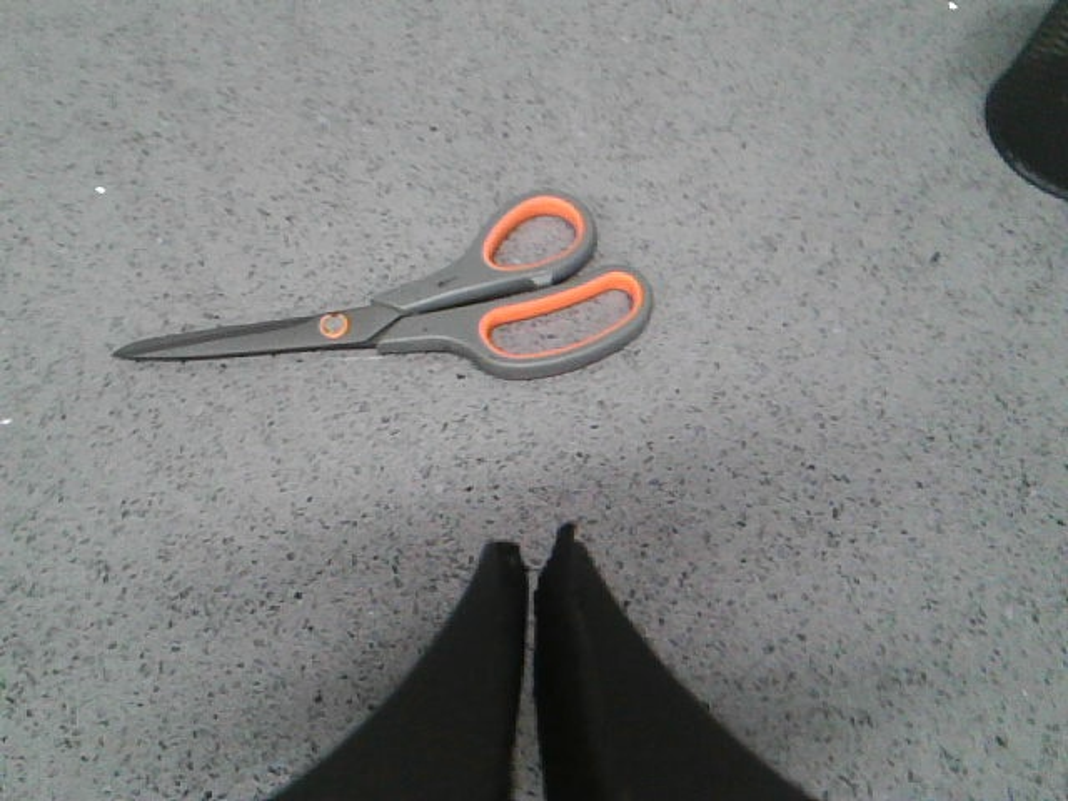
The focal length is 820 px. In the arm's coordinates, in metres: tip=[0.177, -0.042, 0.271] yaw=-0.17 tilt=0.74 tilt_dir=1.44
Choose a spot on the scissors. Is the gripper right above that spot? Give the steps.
Scissors: at (451, 309)
Spot straight below the gripper: (529, 658)
Error right in the image: about -0.033 m
Error up in the image: about 0.122 m
Image right, in the arm's axes = (cos(yaw), sin(yaw)) = (cos(-0.17), sin(-0.17)) = (0.986, -0.169)
Image up, in the arm's axes = (-sin(yaw), cos(yaw)) = (0.169, 0.986)
Move = error right * image right + error up * image up = -0.033 * (0.986, -0.169) + 0.122 * (0.169, 0.986) = (-0.012, 0.126) m
New position = tip + move = (0.177, -0.042) + (-0.012, 0.126) = (0.165, 0.084) m
Distance to move = sqrt((-0.012)^2 + 0.126^2) = 0.127 m
Lined up (within 0.02 m)? 0.127 >= 0.02, so no
